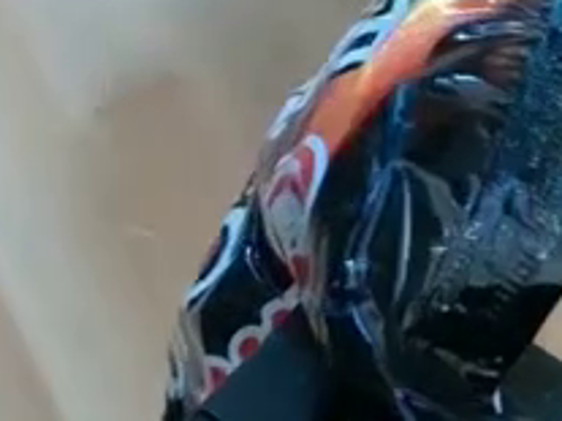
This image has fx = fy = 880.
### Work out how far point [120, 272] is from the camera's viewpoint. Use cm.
29.0

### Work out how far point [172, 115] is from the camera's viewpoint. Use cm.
29.3

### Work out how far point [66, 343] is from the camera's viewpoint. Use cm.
29.2

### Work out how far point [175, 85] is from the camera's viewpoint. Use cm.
29.5

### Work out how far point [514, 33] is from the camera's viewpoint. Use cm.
9.4

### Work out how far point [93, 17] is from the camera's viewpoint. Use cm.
30.8

